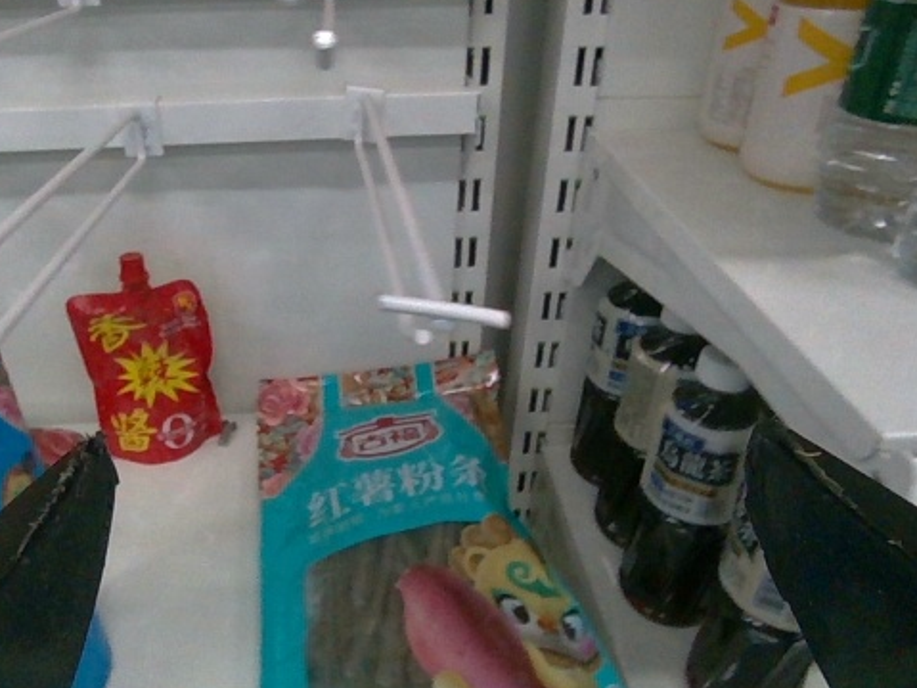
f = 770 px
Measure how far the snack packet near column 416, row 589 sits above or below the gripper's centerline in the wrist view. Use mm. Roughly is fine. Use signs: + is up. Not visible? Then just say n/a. -298
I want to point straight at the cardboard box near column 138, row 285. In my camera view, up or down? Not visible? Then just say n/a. n/a
